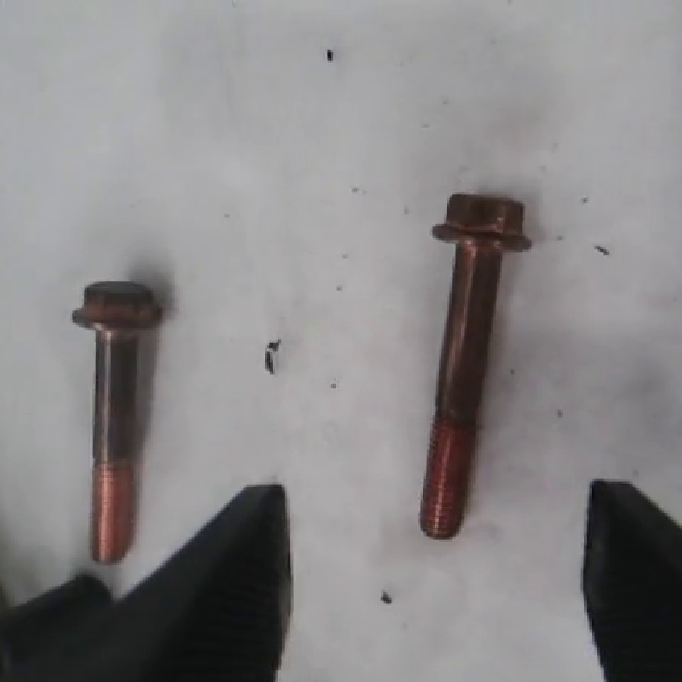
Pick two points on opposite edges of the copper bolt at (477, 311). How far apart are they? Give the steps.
Real size ~ 6.0 cm
Opposite edges: (470, 475), (483, 196)
Size in pixels = sqrt((483 - 470)**2 + (475 - 196)**2) = 279 px
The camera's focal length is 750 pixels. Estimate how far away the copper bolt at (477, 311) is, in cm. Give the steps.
Distance = focal length * real size / size in pixels = 750 * 6.0 / 279 = 16.1 cm
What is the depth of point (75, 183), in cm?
19.3
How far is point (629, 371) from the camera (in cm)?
15.2
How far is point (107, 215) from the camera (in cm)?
19.1
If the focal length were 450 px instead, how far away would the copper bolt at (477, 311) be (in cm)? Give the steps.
Distance = focal length * real size / size in pixels = 450 * 6.0 / 279 = 9.7 cm
